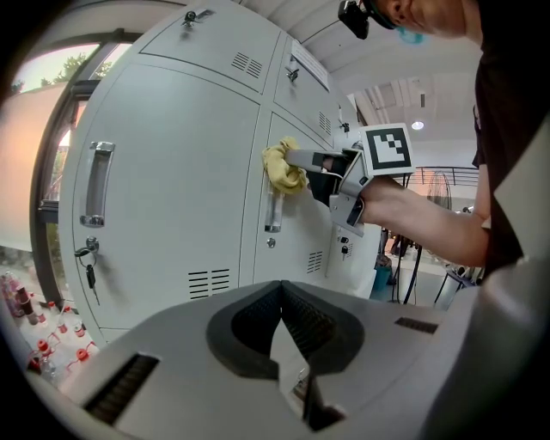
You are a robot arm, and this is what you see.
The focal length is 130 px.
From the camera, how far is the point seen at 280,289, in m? Roughly 0.098 metres.
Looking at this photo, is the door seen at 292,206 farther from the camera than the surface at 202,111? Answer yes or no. Yes
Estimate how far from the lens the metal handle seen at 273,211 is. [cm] 26.0 centimetres.
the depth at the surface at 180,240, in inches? I'd estimate 6.2 inches.
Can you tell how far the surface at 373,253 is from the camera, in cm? Somewhere near 86.3 centimetres.
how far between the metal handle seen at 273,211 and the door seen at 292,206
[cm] roughly 5.6 centimetres
